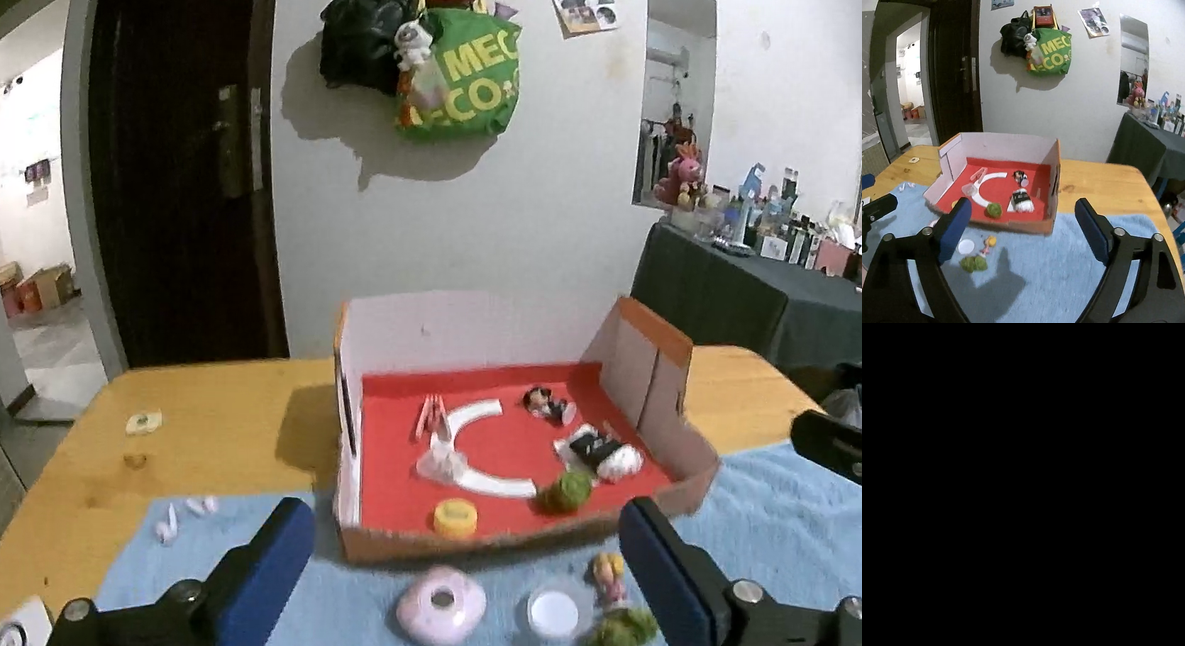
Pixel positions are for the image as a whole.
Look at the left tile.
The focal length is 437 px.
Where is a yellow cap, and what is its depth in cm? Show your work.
Position in the image: (454, 518)
Opposite edges: (433, 518), (477, 518)
Apparent size = 477 − 433 = 44 px
Real size ≈ 3.0 cm
Distance = focal length × real size / apparent size = 437 × 3.0 / 44 = 29.8 cm
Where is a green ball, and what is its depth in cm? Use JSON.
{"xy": [565, 492], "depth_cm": 29.0}
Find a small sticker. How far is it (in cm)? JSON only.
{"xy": [145, 421], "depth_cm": 38.3}
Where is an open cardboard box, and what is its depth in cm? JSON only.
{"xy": [650, 361], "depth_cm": 38.1}
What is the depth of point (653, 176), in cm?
123.7
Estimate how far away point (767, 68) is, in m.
0.98
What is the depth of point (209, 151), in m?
0.73
